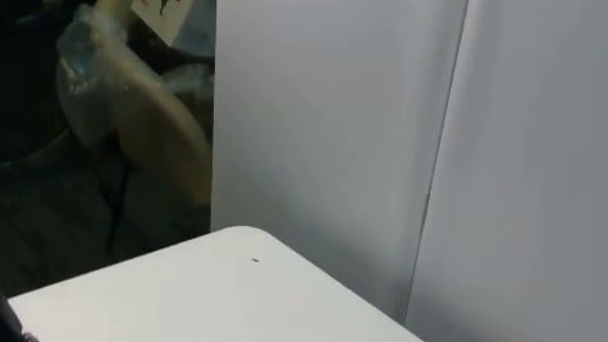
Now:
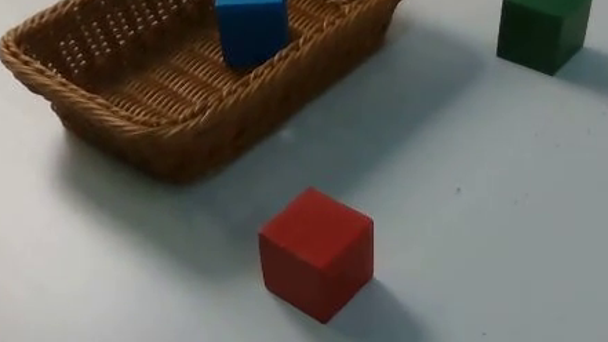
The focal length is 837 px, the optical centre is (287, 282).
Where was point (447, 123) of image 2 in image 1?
out of view
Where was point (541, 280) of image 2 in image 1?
out of view
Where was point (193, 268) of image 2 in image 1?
out of view
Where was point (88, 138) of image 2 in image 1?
out of view
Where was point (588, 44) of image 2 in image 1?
out of view
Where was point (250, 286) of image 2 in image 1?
out of view
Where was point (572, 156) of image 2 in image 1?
out of view
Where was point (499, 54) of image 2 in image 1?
out of view
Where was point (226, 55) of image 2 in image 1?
out of view
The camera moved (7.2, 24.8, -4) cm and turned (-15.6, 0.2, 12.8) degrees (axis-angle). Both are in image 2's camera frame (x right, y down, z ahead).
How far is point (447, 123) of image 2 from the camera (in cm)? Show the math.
Match in image 1: out of view, so can't triangulate
Estimated depth ≈ 63.1 cm
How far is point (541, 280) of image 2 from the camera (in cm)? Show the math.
Match in image 1: out of view, so can't triangulate
Estimated depth ≈ 52.2 cm
